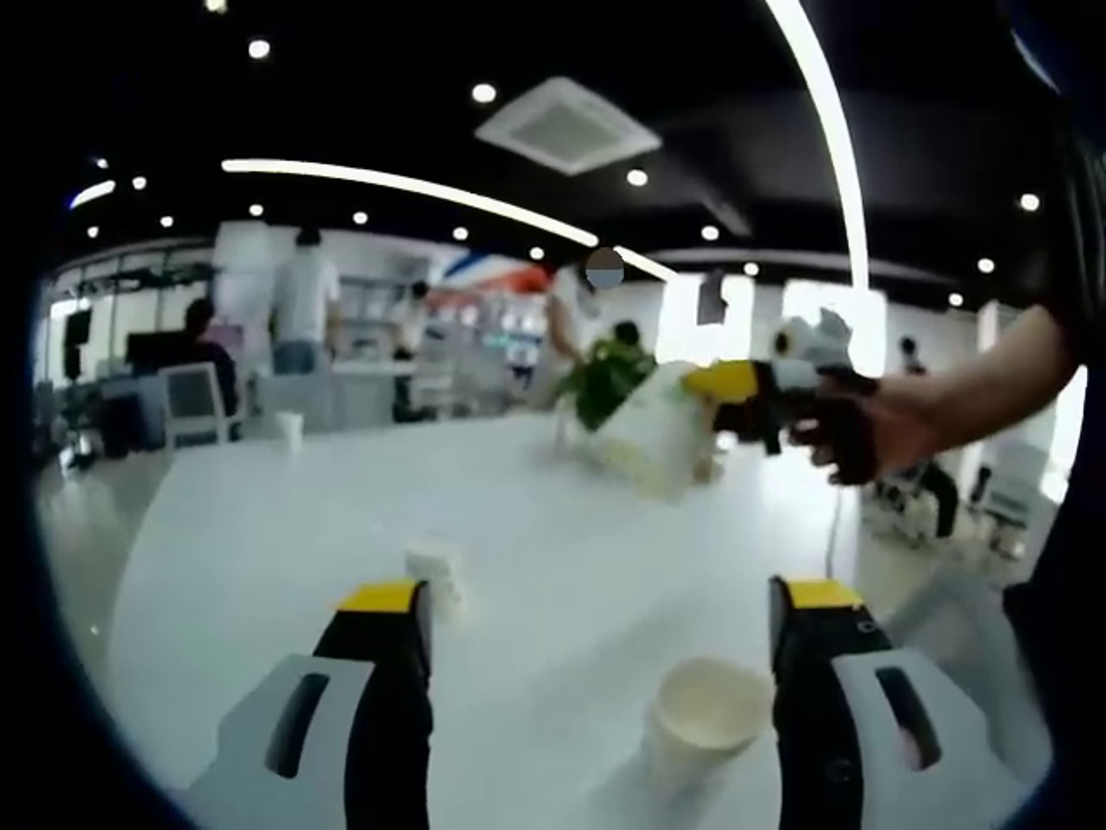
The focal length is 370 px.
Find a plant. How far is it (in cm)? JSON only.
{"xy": [616, 367], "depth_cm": 81.6}
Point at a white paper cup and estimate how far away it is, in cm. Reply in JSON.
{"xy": [712, 704], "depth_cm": 16.2}
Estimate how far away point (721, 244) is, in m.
4.275
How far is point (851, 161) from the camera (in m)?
1.379
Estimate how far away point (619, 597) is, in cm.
40.5
